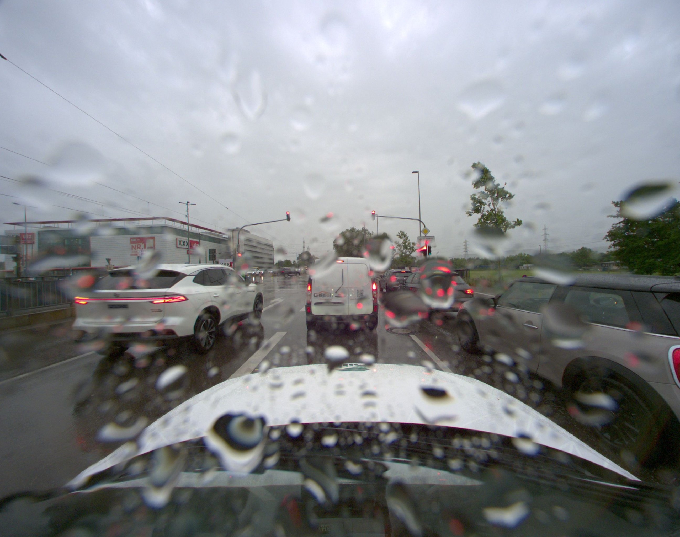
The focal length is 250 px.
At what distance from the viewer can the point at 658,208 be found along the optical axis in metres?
29.4

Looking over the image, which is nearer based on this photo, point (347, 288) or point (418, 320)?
point (347, 288)

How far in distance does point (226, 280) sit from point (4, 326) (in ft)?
18.6

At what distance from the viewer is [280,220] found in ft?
76.2

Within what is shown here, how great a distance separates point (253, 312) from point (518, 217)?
51.9 feet

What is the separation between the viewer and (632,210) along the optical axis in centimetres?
2897

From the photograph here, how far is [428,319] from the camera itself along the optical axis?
24.2ft

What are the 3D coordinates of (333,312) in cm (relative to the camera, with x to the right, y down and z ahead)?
(-26, 103, 585)

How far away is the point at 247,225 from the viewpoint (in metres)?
23.2

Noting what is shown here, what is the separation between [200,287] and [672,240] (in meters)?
41.4

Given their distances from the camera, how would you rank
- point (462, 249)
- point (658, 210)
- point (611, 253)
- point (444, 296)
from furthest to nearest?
point (611, 253)
point (658, 210)
point (462, 249)
point (444, 296)

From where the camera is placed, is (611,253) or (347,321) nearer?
(347,321)

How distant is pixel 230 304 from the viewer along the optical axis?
563 cm

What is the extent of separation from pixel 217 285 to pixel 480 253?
71.0ft

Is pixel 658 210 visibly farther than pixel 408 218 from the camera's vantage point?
Yes

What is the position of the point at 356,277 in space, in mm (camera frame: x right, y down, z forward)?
(272, 234, 5900)

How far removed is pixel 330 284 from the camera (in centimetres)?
588

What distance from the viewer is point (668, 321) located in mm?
2029

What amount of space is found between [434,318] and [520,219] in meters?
12.0

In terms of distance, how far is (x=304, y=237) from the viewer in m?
5.81

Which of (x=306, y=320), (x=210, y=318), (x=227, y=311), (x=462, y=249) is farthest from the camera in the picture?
(x=462, y=249)

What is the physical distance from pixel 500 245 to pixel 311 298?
15.3 metres

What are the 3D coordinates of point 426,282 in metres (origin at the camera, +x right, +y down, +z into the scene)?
(2.41, 0.45, 7.53)
